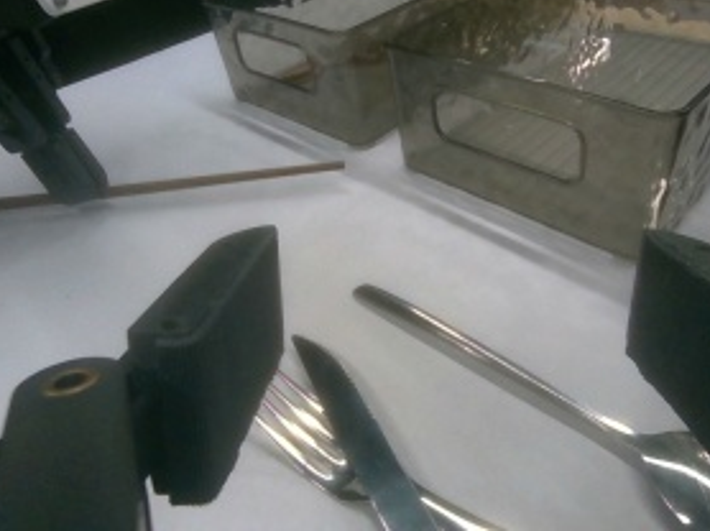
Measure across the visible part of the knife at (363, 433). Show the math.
Physical span ≈ 1.4 cm
Opposite edges: (341, 446), (377, 426)
Span in the image = √((377 − 341)² + (446 − 426)²) = 41 px
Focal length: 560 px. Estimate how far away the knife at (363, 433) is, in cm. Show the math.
Depth = focal length × physical span / span in the image = 560 × 1.4 / 41 = 19.1 cm
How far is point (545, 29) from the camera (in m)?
0.404
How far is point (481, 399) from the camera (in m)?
0.207
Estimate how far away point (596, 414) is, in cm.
19.7
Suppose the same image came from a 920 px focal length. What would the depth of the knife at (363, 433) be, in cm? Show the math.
Depth = focal length × physical span / span in the image = 920 × 1.4 / 41 = 31.4 cm
